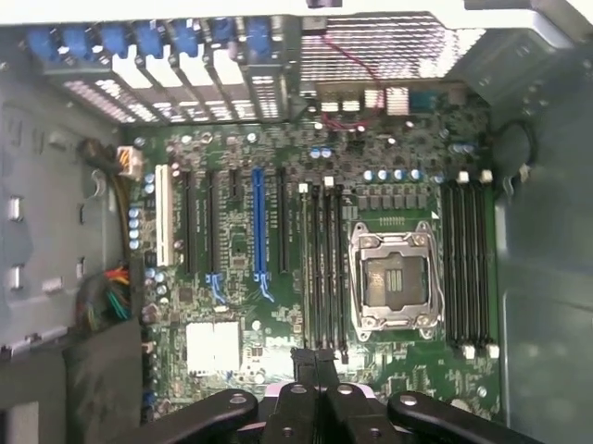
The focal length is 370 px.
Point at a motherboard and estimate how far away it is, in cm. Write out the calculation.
Location: (283, 238)
Edges: (146, 271), (493, 255)
Apparent size = √((493 − 146)² + (271 − 255)²) = 347 px
True size ≈ 30.2 cm
Depth = focal length × true size / apparent size = 370 × 30.2 / 347 = 32.2 cm
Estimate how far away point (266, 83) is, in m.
0.240
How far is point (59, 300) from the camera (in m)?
0.235
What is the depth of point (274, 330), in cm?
31.6
